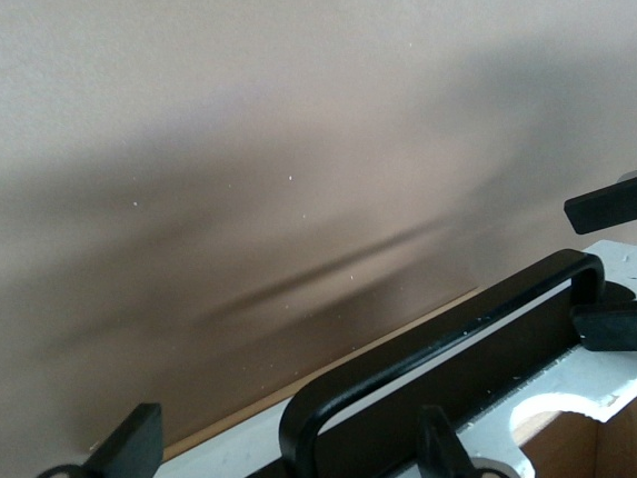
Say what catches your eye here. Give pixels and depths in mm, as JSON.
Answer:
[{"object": "handle", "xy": [436, 347], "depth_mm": 164}]

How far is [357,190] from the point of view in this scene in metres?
0.31

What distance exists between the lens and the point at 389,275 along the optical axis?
0.35m

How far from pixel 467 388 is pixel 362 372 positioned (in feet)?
0.17

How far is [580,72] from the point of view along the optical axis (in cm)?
41.1

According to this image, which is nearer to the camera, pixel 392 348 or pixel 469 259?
pixel 392 348

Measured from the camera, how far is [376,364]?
6.22 inches

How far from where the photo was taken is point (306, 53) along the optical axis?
267 mm

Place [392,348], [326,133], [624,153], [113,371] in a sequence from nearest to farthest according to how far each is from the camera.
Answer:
[392,348], [113,371], [326,133], [624,153]

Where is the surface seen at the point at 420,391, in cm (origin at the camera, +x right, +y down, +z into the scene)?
(4.2, 6.3, 17.6)

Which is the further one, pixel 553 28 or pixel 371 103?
pixel 553 28

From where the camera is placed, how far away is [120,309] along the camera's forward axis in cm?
24.6

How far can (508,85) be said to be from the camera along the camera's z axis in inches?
14.36

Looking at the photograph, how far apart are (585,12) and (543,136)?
0.11 meters

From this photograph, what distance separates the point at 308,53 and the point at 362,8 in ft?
0.16

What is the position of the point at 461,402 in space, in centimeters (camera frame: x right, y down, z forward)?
(5.9, 6.7, 17.4)

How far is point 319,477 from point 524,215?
1.155ft

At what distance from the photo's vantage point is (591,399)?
0.586ft
